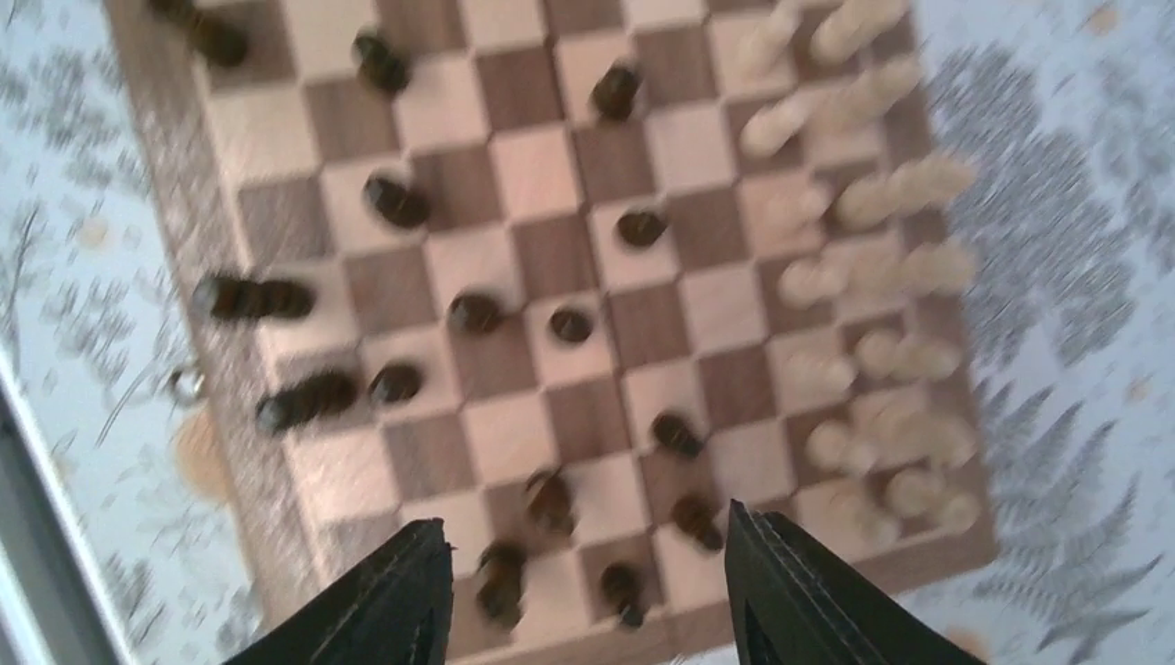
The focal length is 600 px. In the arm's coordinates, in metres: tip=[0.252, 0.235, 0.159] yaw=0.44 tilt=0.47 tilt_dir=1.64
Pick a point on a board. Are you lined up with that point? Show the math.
Board: pixel (270, 135)
Where the gripper would land: (546, 427)
Offset right in the picture ≈ -0.095 m
Offset up in the picture ≈ 0.104 m
Picture right, in the arm's axes = (cos(yaw), sin(yaw)) = (cos(0.44), sin(0.44)) = (0.905, 0.426)
Picture up, in the arm's axes = (-sin(yaw), cos(yaw)) = (-0.426, 0.905)
Move = offset right × picture right + offset up × picture up = -0.095 × (0.905, 0.426) + 0.104 × (-0.426, 0.905) = (-0.130, 0.054) m
Target = tip + move = (0.252, 0.235) + (-0.130, 0.054) = (0.122, 0.289) m
Distance to move = √((-0.130)² + 0.054²) = 0.141 m
Lined up (within 0.02 m)? 0.141 ≥ 0.02, so no
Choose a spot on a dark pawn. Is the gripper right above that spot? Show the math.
Dark pawn: pixel (316, 398)
Where the gripper would land: (546, 427)
Offset right in the picture ≈ -0.074 m
Offset up in the picture ≈ 0.015 m
Picture right, in the arm's axes = (cos(yaw), sin(yaw)) = (cos(0.44), sin(0.44)) = (0.905, 0.426)
Picture up, in the arm's axes = (-sin(yaw), cos(yaw)) = (-0.426, 0.905)
Move = offset right × picture right + offset up × picture up = -0.074 × (0.905, 0.426) + 0.015 × (-0.426, 0.905) = (-0.073, -0.018) m
Target = tip + move = (0.252, 0.235) + (-0.073, -0.018) = (0.179, 0.217) m
Distance to move = √((-0.073)² + (-0.018)²) = 0.075 m
Lined up (within 0.02 m)? 0.075 ≥ 0.02, so no
